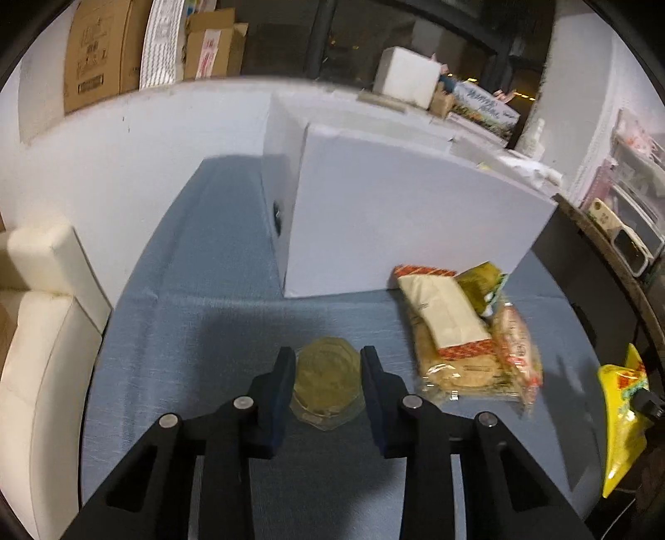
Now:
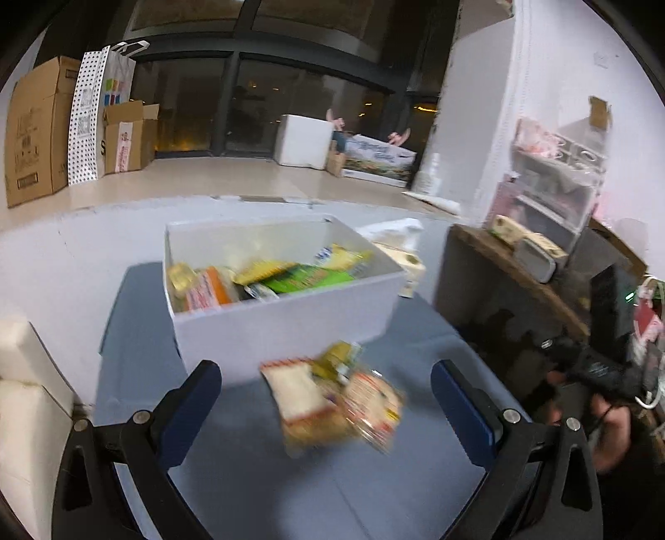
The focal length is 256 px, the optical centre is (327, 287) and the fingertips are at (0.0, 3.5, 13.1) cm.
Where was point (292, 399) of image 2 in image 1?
[447, 319]
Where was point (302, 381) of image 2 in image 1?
[458, 298]
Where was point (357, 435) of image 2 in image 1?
[503, 388]
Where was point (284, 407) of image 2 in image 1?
[437, 327]
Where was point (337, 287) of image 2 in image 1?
[506, 180]
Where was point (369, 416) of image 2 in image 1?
[525, 364]
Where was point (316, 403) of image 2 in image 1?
[476, 331]
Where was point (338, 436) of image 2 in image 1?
[481, 387]
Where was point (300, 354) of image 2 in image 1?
[443, 267]
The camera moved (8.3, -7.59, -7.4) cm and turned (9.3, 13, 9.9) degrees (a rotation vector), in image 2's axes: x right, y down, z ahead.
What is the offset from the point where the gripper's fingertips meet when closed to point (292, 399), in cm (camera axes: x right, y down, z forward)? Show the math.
Match in image 1: (447, 319)
Lens distortion: too large to triangulate
Depth by eye ≈ 23.7 cm
Right of the camera ≈ -3.5 cm
Down from the camera ≈ 11.2 cm
Offset = (right, down, depth) - fingertips = (-3.5, 11.2, 23.7) - (0.0, 3.5, 13.1) = (-3.5, 7.7, 10.6) cm
Is that point where the fingertips would close? no
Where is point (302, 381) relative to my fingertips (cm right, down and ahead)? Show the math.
Match in image 1: (458, 298)
Lens distortion: too large to triangulate
Depth by eye ≈ 25.7 cm
Right of the camera ≈ -2.6 cm
Down from the camera ≈ 9.9 cm
Offset = (right, down, depth) - fingertips = (-2.6, 9.9, 25.7) - (0.0, 3.5, 13.1) = (-2.6, 6.4, 12.6) cm
Is that point where the fingertips would close? no
